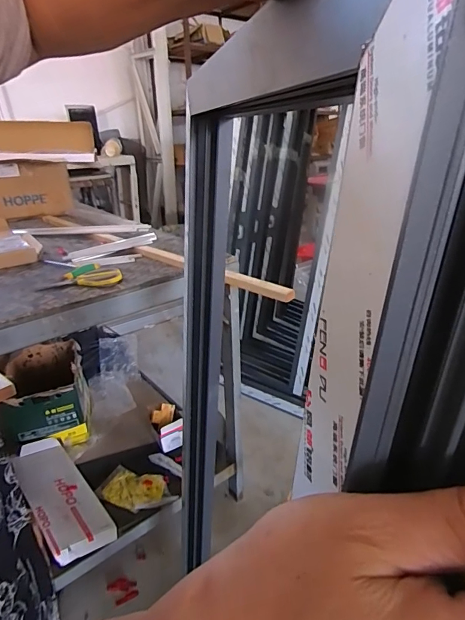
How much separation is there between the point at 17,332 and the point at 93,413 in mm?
901

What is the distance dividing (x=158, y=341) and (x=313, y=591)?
2252mm

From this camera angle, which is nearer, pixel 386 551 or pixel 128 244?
pixel 386 551

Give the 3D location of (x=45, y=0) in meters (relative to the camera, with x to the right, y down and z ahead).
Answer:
(-0.118, -0.196, 0.255)

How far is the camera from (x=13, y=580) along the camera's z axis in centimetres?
64.4

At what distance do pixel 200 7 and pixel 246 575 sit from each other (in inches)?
10.75

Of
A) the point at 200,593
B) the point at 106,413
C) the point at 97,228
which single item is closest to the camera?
the point at 200,593

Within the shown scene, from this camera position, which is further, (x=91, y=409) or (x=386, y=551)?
(x=91, y=409)

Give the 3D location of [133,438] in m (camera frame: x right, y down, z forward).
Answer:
(-0.347, 0.448, 1.407)

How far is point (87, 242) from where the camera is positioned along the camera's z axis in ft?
3.818

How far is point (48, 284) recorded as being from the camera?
33.17 inches

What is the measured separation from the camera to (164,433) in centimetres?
131.6

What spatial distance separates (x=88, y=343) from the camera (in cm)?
193.4

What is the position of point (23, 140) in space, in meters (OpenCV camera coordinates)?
(-0.823, -0.667, 1.585)

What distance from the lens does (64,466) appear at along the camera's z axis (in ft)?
4.090

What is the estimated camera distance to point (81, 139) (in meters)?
1.560

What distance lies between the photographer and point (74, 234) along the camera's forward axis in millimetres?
1212

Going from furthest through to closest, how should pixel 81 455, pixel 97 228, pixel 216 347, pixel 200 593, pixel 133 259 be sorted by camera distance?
1. pixel 81 455
2. pixel 97 228
3. pixel 133 259
4. pixel 216 347
5. pixel 200 593

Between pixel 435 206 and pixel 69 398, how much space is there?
54.47 inches

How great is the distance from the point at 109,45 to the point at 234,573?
34.0 centimetres

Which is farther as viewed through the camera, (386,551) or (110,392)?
(110,392)

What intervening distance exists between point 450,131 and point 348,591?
126mm

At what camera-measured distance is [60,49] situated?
306mm
